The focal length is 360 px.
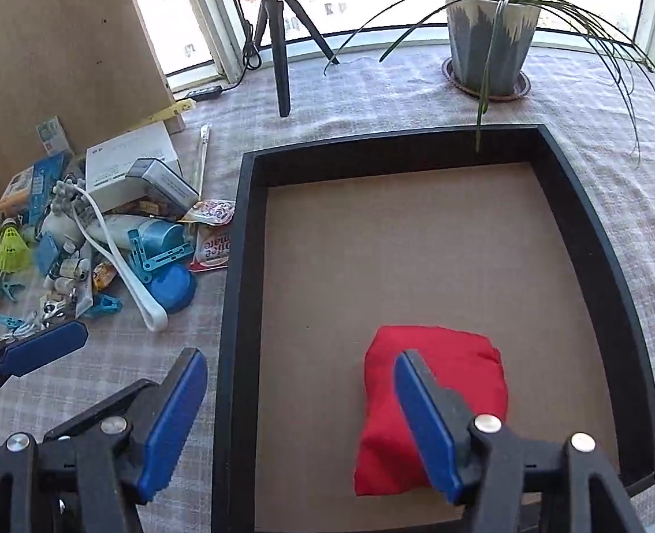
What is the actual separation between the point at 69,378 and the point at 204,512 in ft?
0.66

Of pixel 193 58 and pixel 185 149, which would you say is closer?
pixel 185 149

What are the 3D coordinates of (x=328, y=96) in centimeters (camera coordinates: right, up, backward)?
(0.4, 22.9, -44.5)

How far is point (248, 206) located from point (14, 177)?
524mm

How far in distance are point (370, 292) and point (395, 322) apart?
0.03 metres

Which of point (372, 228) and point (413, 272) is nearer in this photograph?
point (413, 272)

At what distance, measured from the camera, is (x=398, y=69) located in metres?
0.46

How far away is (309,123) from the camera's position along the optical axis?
1.368ft

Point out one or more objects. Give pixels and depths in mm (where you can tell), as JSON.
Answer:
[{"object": "black tripod", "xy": [276, 50], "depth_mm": 384}, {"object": "pink-and-white plaid cloth", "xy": [644, 200]}, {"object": "black tray", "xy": [604, 245], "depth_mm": 225}, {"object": "plain red pouch", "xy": [448, 373], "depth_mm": 208}, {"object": "grey-and-cream pot", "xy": [484, 29], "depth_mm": 315}, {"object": "tan wood board", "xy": [49, 50], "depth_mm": 323}]

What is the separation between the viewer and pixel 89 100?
1.298 ft

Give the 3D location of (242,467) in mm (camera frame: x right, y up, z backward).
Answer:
(-55, -139, -211)

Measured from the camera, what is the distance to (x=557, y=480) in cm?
6.0

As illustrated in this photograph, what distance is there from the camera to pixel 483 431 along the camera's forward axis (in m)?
0.07

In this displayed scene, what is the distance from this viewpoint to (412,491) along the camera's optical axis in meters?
0.21

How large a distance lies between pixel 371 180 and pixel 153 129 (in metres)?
0.30

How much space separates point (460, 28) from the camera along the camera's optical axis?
33.6 cm

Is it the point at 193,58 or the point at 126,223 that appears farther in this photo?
the point at 193,58

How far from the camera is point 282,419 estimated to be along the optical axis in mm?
247
